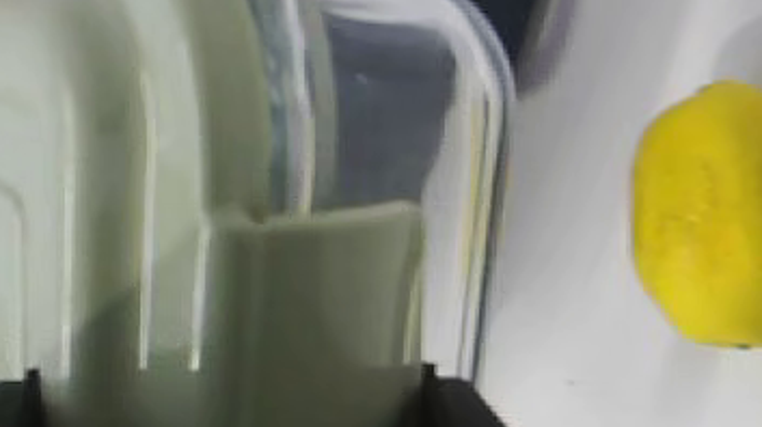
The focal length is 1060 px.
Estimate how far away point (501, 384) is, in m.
0.381
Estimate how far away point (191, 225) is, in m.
0.098
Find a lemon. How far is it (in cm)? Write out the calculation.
Location: (735, 169)
Edges: (733, 83), (733, 346)
Size in pixels = 346 − 83 = 263 px
True size ≈ 6.9 cm
Distance = focal length × true size / size in pixels = 1060 × 6.9 / 263 = 27.8 cm
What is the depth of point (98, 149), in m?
0.103
